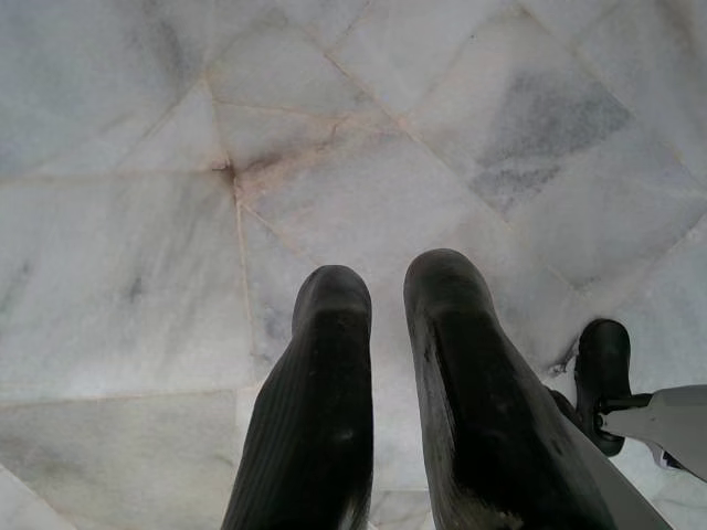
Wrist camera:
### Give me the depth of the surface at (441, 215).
64.4 cm

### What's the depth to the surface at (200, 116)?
63.6 cm

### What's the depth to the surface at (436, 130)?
64.2 cm

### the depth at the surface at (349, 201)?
64.1 cm

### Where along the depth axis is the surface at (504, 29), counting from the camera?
64.4 cm

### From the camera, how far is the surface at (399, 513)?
65.4 cm

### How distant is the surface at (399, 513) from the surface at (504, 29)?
72.8 cm

